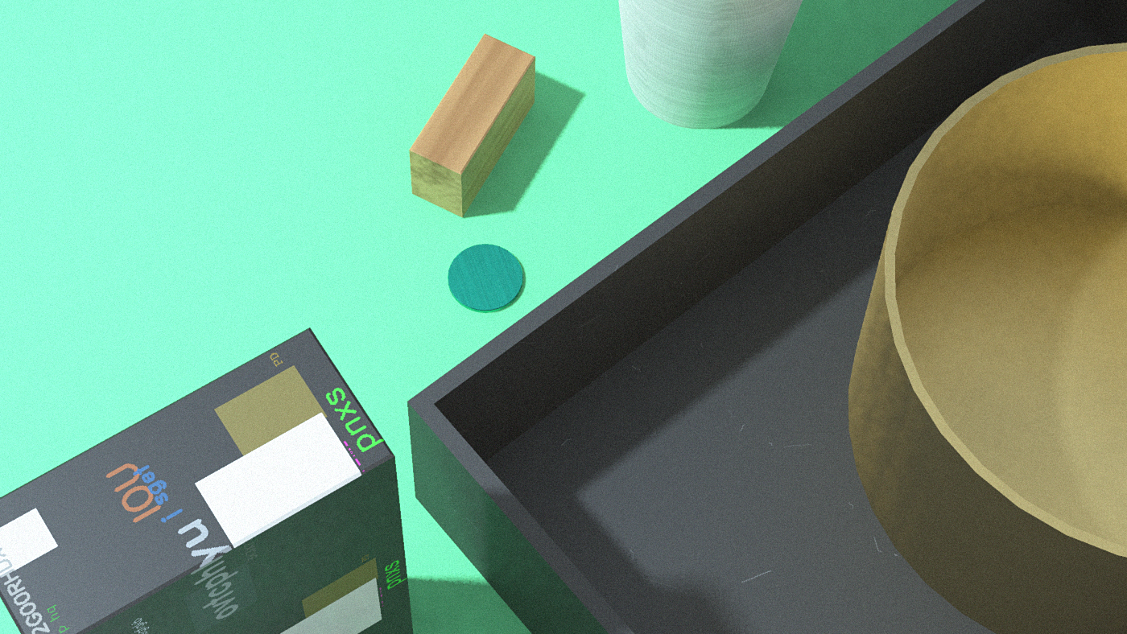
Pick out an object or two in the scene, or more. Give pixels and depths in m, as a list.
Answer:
- coin (485,277): 0.768 m

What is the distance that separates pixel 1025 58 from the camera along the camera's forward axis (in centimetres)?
81.1

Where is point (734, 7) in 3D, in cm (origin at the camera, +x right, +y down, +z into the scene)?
(5.3, -9.6, 71.4)

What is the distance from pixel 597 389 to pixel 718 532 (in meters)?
0.062

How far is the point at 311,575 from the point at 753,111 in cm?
29.0

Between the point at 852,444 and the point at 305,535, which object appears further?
the point at 852,444

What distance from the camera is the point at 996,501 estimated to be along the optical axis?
64.1cm

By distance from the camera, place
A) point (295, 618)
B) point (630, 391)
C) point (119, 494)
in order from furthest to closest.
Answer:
1. point (630, 391)
2. point (295, 618)
3. point (119, 494)

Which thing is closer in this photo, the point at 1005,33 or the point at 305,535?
the point at 305,535

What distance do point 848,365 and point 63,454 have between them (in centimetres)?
25.6

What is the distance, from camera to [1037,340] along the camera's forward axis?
758mm

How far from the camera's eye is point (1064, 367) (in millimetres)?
754

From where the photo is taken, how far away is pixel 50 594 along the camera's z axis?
20.90 inches

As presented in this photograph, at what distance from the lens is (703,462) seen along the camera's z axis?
0.740 m

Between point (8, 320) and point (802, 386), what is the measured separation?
26.2 cm

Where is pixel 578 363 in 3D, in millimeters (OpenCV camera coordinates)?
(5, 15, 728)

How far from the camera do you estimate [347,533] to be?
22.54 inches

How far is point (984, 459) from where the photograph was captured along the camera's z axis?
0.738 meters
